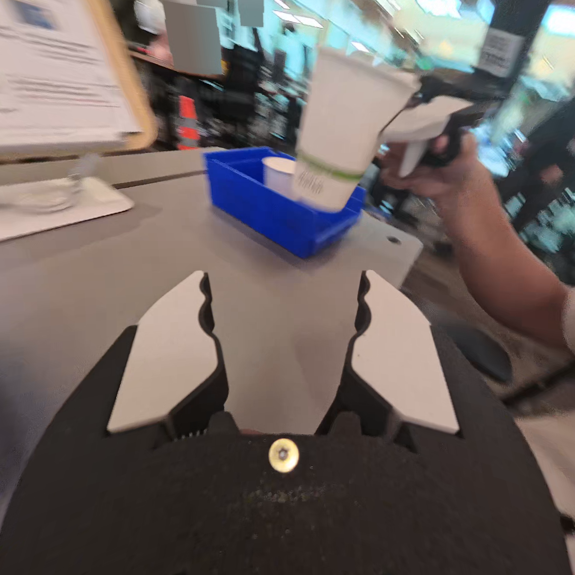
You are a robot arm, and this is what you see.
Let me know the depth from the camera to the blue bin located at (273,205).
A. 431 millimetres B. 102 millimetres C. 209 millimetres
A.
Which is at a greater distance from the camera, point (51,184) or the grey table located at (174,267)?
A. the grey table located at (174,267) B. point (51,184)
B.
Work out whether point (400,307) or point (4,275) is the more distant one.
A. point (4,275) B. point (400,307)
A.
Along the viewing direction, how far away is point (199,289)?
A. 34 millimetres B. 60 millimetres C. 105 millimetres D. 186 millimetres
C.
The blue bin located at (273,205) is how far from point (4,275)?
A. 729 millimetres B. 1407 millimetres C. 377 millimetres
C.
